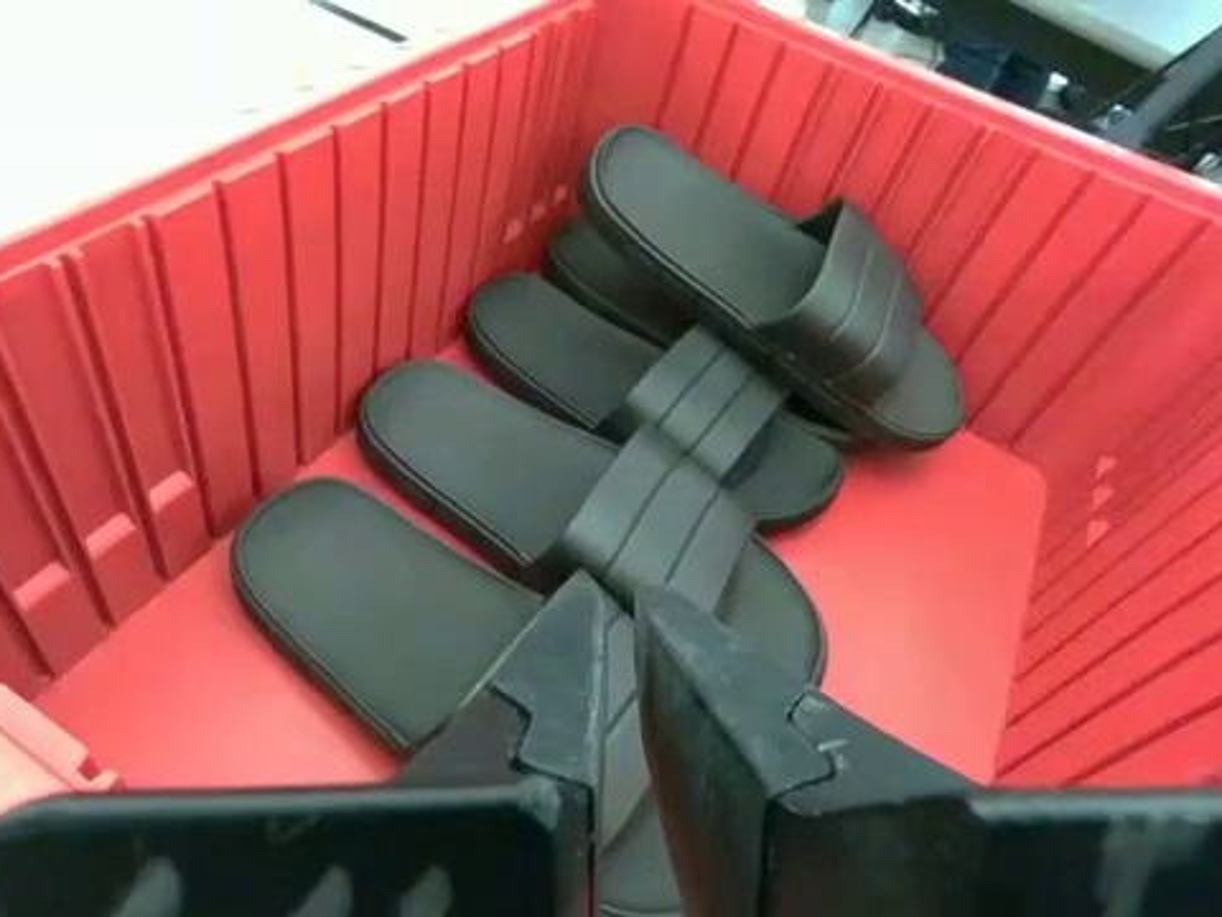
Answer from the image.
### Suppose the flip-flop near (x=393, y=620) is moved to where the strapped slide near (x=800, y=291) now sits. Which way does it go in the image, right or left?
right

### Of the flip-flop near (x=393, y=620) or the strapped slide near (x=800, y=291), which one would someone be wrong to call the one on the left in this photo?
the strapped slide

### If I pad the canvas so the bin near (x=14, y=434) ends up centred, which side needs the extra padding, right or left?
left

